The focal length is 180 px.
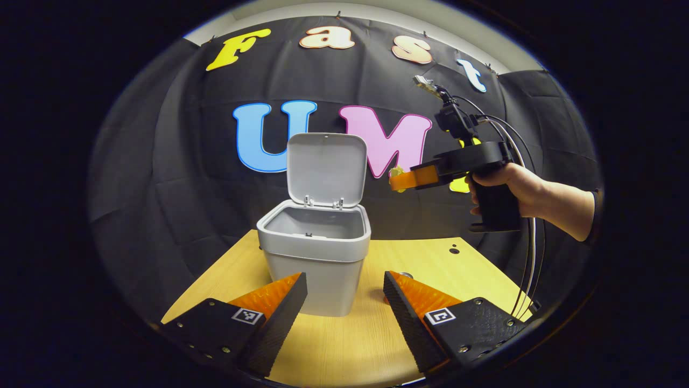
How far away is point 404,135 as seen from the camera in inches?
22.95

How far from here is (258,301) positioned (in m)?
0.086

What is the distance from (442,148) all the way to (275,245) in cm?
71.6

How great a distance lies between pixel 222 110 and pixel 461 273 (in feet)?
3.952

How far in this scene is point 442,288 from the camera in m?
0.455

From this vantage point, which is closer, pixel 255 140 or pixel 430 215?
pixel 255 140

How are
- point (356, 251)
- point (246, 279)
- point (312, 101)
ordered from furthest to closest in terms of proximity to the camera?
point (312, 101) > point (246, 279) > point (356, 251)

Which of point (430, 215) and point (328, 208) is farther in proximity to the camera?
point (430, 215)

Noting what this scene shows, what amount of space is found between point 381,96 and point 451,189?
1.786ft

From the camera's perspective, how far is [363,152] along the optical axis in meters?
0.397

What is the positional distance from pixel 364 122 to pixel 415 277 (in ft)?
2.179

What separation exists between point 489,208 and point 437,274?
0.529 metres

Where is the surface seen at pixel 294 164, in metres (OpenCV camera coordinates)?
(-0.122, -0.096, 0.394)

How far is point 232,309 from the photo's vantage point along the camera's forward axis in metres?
0.062

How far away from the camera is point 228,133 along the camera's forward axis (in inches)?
19.93

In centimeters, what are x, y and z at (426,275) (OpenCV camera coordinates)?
(30.7, 32.4, 53.9)

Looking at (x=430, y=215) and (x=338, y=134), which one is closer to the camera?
(x=338, y=134)

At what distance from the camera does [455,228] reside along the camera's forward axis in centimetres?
79.3

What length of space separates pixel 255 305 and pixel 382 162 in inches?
24.60

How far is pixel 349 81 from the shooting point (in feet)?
1.603

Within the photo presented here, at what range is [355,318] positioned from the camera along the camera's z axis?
358 mm

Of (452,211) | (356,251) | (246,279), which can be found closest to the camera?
(356,251)

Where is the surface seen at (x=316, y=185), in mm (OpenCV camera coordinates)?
(-71, -39, 423)
